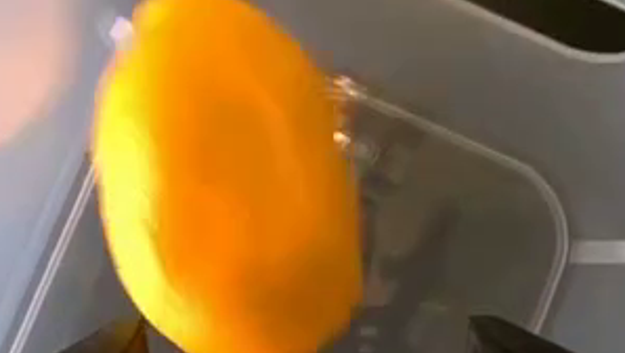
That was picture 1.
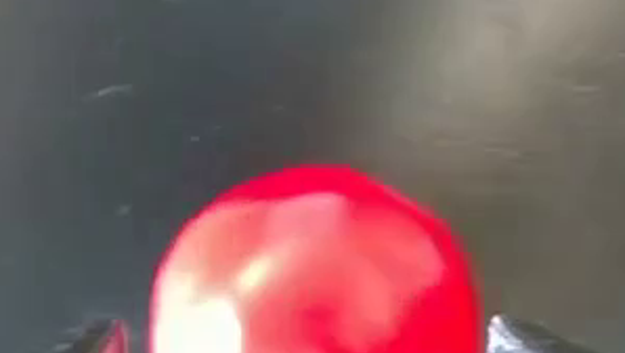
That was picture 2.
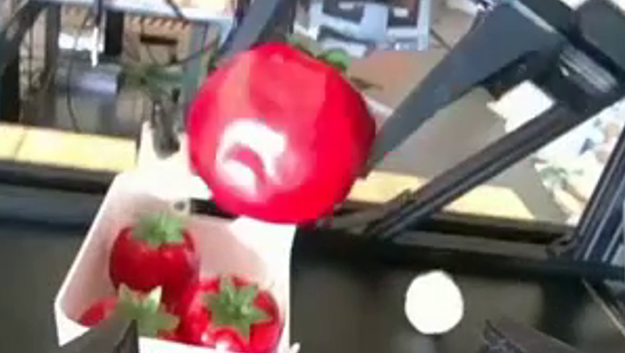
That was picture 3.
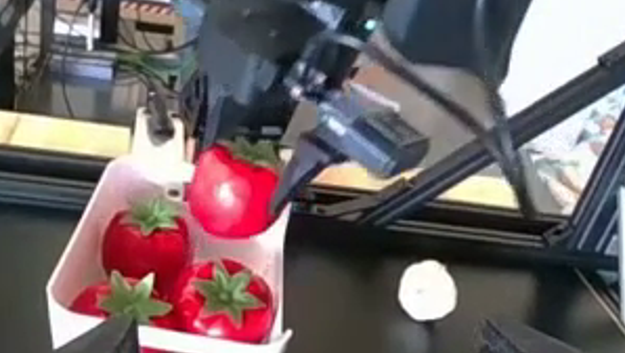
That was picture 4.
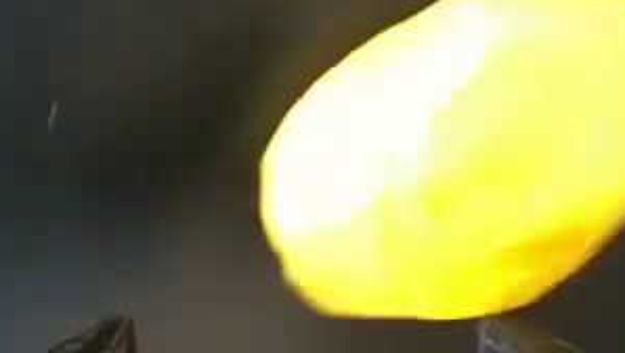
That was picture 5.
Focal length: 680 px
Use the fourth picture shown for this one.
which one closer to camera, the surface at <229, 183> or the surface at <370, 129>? the surface at <370, 129>
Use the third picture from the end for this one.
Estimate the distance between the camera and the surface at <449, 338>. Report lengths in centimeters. 54.1 cm
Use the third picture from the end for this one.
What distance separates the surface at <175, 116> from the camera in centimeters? 73.9 cm
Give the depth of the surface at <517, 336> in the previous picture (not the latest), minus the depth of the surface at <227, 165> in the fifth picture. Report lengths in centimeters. -4.2 cm
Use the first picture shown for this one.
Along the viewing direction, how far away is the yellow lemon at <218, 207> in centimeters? 11.2 cm
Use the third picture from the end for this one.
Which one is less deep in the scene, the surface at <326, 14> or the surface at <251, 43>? the surface at <251, 43>
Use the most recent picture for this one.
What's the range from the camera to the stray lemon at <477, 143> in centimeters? 10.9 cm
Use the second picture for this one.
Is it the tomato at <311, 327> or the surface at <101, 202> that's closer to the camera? the tomato at <311, 327>
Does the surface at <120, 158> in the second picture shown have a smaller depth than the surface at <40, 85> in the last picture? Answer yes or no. no
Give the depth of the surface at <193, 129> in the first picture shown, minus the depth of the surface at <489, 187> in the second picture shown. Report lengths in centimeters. -6.3 cm
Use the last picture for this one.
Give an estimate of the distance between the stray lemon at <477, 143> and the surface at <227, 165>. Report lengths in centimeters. 5.1 cm
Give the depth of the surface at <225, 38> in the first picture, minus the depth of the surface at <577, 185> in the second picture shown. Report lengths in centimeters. -5.8 cm
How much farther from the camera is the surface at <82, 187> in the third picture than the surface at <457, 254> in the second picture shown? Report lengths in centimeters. 48.0 cm
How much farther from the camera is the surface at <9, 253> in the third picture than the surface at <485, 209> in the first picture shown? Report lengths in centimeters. 33.9 cm
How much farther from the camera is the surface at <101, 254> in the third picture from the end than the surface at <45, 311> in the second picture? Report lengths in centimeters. 24.8 cm
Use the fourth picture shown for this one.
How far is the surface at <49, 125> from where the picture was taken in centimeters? 69.5 cm
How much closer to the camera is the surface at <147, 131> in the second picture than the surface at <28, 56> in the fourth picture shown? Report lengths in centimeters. 222.5 cm
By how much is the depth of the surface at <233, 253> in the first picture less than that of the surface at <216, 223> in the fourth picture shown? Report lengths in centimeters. 34.2 cm
